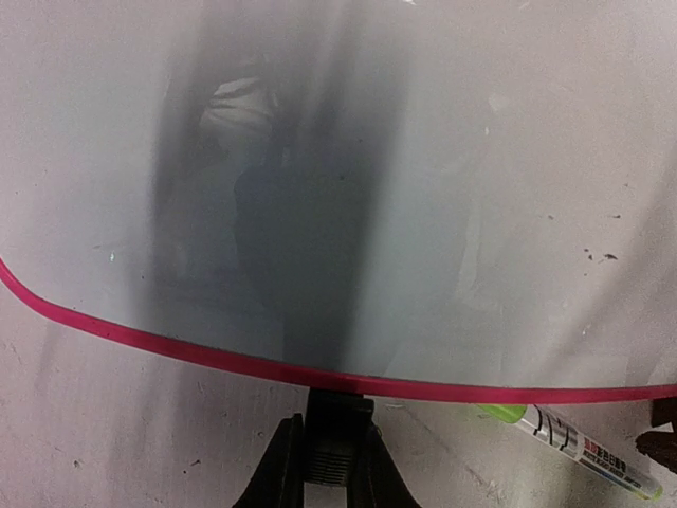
camera to the spot at (x=351, y=439) distance pls
Measure in m. Tell me briefly.
Answer: Estimated at 0.078 m.
Looking at this photo, is the spot at (x=519, y=487) farther from the camera than the spot at (x=363, y=491)?
Answer: Yes
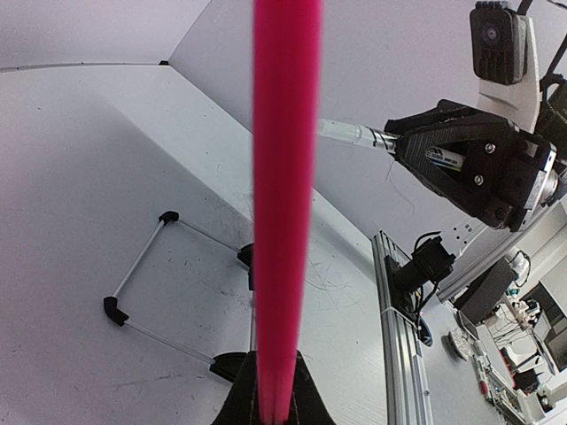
camera to the spot at (x=516, y=197) distance pls
Measure in m. Tell me briefly.
Answer: Estimated at 0.153 m.
Looking at this photo, is the spot at (x=251, y=301) farther from the camera than the spot at (x=57, y=201)?
Answer: Yes
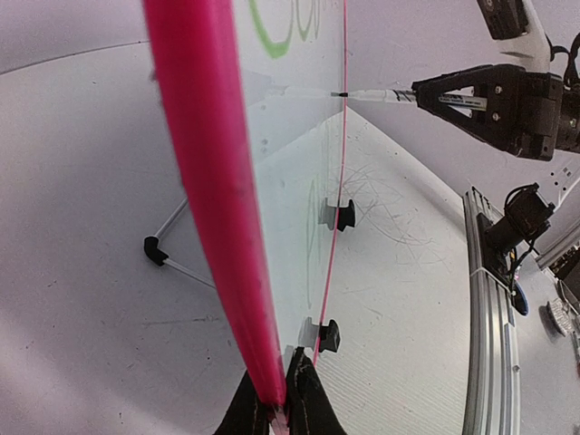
camera to the spot at (x=385, y=421) distance pls
Measure in m. Tell me briefly.
Answer: Estimated at 0.214 m.
Looking at this photo, is the spot at (x=34, y=183) farther from the camera than the spot at (x=47, y=127)?
Answer: No
